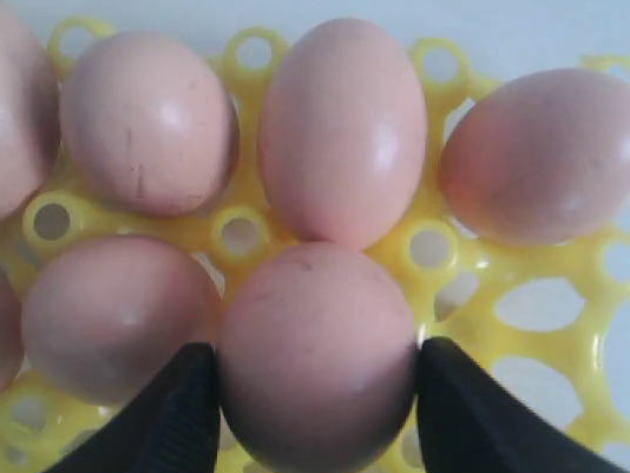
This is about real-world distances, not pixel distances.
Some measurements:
As the crow flies, pixel (498, 452) to pixel (348, 415) is 32 millimeters.
Between pixel (92, 322) and pixel (142, 255), the distance is 18 millimeters.
Pixel (498, 452) sits 77 millimeters from the camera.
Between pixel (92, 322) and pixel (348, 415), the nearer to the camera turns out to be pixel (348, 415).
Pixel (589, 25) has a depth from the camera of 199 millimeters.
